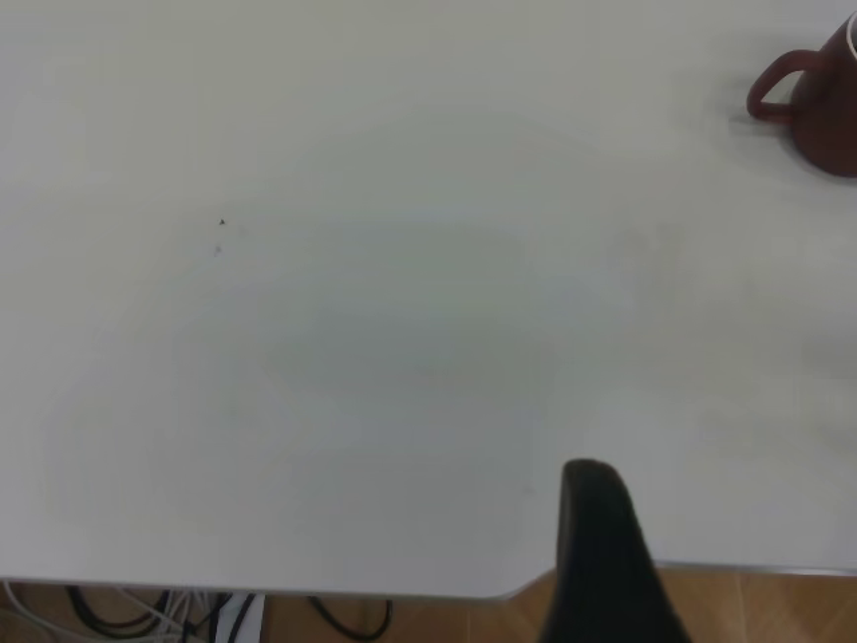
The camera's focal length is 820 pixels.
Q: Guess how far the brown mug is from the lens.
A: 558 millimeters.
